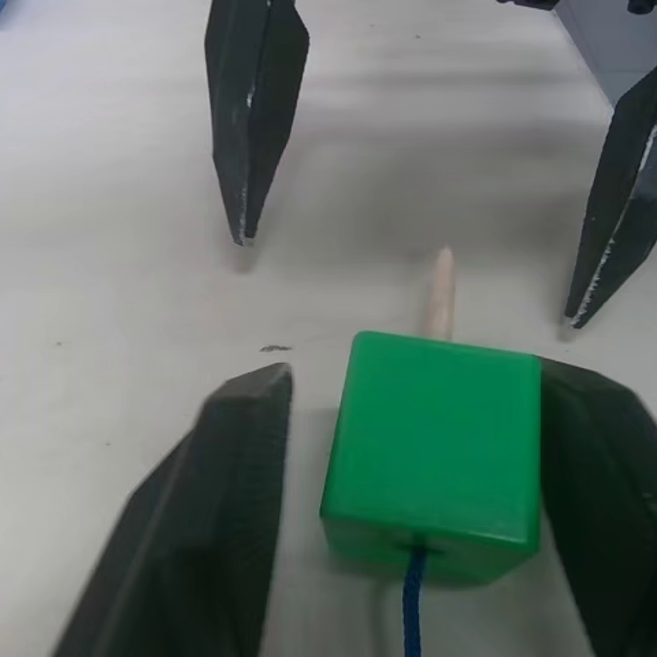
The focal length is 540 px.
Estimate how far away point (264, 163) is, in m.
0.117
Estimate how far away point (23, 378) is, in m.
0.109
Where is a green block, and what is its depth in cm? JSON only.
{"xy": [434, 468], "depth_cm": 7.3}
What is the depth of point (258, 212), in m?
0.118
